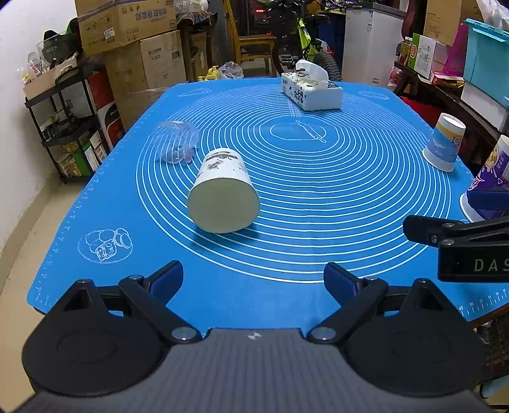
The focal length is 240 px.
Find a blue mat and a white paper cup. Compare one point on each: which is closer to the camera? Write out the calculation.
Blue mat: pixel (318, 238), depth ≈ 22.7 cm
White paper cup: pixel (223, 193), depth ≈ 20.4 cm
Compare the depths: 20.4 < 22.7
Answer: white paper cup
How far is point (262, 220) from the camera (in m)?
0.25
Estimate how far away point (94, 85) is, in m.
0.82
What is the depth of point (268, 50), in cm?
194.2
